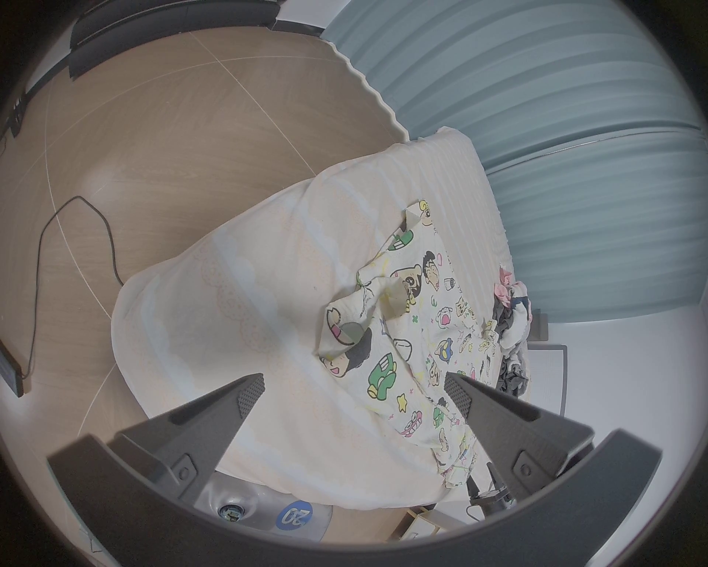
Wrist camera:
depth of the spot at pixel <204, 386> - 9.8cm.
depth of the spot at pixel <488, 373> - 45.3cm.
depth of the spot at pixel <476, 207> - 59.2cm.
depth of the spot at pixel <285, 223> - 16.1cm.
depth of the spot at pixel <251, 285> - 13.3cm.
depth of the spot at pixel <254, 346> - 12.4cm.
